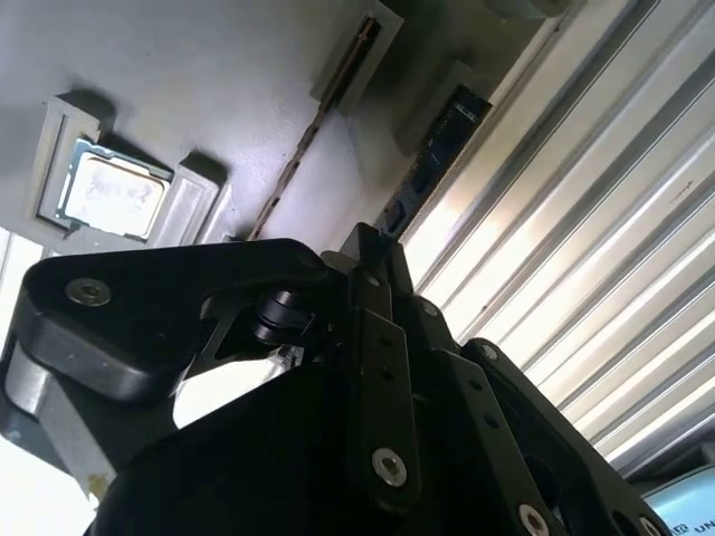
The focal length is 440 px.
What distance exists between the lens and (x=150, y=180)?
17.5 centimetres

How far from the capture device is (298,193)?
0.601ft

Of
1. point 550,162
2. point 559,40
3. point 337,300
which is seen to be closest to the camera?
point 337,300

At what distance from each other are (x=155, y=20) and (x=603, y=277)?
0.721ft

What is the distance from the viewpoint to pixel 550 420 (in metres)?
0.094

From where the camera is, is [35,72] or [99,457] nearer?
[99,457]

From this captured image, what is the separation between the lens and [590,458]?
87 mm

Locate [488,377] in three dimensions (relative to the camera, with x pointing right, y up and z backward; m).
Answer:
(0.031, -0.026, -0.105)

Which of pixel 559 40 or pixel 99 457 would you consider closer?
pixel 99 457

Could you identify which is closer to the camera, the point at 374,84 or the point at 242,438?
the point at 242,438

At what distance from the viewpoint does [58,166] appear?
169 millimetres

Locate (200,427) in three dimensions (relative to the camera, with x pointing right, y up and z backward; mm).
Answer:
(-24, -24, -66)

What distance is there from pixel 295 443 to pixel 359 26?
0.125 metres

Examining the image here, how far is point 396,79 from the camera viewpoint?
16.2 cm

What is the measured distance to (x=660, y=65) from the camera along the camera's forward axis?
16.7 cm

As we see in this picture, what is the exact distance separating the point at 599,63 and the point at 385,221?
10.4cm

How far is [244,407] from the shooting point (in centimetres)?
7.3

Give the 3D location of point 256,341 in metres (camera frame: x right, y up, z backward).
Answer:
(-0.024, -0.018, -0.106)

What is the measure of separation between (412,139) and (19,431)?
0.486ft

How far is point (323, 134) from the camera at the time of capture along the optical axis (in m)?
0.171

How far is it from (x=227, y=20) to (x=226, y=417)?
0.140 metres

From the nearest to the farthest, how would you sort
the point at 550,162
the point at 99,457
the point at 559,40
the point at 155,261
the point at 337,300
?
the point at 99,457, the point at 155,261, the point at 337,300, the point at 559,40, the point at 550,162

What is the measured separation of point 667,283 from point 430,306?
160 mm
